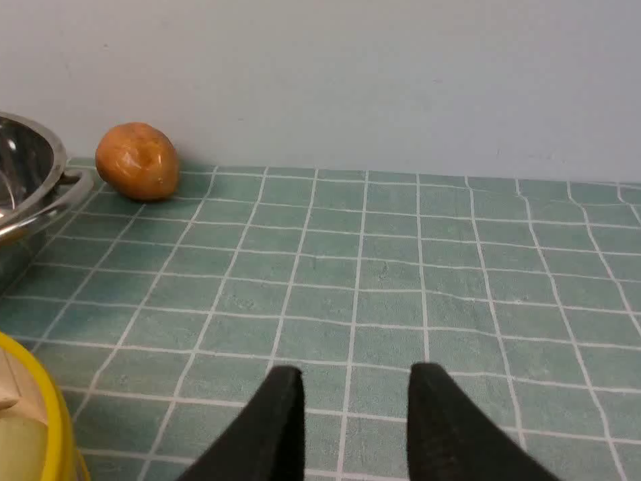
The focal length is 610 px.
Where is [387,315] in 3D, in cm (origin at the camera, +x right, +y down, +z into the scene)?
(4.5, 5.0, 40.9)

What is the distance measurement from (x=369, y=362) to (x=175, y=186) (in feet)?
0.84

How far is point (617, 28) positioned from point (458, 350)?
1.030ft

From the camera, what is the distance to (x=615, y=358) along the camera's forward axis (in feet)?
1.23

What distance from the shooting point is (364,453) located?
0.31m

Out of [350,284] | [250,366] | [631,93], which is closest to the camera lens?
[250,366]

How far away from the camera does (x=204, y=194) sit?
1.803ft

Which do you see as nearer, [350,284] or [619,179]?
[350,284]

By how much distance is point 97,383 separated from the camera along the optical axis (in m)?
0.36

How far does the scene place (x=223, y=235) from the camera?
493 mm

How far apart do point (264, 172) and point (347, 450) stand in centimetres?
32.7

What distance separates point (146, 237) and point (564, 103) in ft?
1.24

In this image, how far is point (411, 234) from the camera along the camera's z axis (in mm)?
496

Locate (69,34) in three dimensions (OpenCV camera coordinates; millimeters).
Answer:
(-220, -181, 548)

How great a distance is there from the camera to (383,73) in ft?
1.77

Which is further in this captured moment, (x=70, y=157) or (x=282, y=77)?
(x=70, y=157)

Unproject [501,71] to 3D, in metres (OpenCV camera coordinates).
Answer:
(0.157, -0.147, 0.530)

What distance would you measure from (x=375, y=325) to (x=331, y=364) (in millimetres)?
46

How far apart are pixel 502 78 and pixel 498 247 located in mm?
157

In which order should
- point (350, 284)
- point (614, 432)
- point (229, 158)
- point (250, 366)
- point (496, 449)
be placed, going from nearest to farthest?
1. point (496, 449)
2. point (614, 432)
3. point (250, 366)
4. point (350, 284)
5. point (229, 158)

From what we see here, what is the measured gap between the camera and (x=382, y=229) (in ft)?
1.65

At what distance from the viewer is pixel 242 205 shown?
53.4cm

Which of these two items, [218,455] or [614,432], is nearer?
[218,455]
